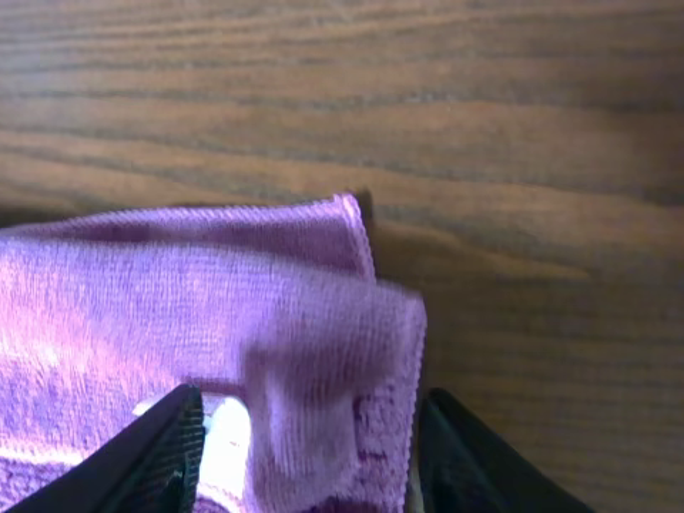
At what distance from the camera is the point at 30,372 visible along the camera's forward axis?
12.5 cm

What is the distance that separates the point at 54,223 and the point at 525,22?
0.552ft

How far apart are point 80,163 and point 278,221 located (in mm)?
85

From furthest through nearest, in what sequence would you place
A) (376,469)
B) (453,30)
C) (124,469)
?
(453,30) → (376,469) → (124,469)

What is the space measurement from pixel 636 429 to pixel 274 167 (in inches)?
4.67

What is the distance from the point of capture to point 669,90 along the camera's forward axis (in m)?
0.127

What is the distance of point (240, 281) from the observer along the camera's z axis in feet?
0.356

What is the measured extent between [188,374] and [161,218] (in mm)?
57

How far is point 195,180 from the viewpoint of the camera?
15.2cm

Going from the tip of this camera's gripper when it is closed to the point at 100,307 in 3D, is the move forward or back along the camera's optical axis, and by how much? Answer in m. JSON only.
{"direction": "forward", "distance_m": 0.020}

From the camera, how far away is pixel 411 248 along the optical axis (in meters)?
0.132

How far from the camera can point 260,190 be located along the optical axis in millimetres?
146

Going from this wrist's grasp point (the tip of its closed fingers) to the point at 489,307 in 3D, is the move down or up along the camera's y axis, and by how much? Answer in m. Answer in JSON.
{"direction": "up", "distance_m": 0.021}

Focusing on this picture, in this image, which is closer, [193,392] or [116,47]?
[193,392]

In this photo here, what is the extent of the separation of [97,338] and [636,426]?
134mm

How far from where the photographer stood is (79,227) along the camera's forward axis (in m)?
0.152

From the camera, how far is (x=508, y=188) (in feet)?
0.427

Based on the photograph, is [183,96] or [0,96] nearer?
[183,96]

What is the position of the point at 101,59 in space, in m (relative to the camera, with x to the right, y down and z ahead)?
(-0.094, -0.077, 0.172)

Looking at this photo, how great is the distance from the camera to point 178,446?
77 millimetres

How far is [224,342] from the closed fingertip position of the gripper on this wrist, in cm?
2.9

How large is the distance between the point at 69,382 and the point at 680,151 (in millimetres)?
173

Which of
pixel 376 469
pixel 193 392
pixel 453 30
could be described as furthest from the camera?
pixel 453 30

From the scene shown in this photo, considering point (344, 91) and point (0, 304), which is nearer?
point (0, 304)

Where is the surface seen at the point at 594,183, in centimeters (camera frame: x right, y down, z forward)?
(6.6, -1.9, 12.6)

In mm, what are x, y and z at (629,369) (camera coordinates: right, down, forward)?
(68, 27, 115)

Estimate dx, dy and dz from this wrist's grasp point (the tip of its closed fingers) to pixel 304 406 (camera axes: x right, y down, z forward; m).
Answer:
(-0.001, -0.001, 0.008)
